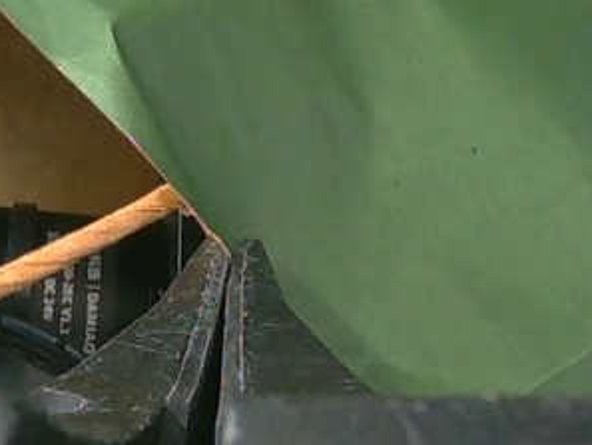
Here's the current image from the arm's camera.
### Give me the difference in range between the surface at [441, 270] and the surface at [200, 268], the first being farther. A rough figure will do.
Roughly 2 inches

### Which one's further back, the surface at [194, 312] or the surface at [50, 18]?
The surface at [50, 18]

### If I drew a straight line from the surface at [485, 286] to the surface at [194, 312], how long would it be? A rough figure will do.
Roughly 3 inches

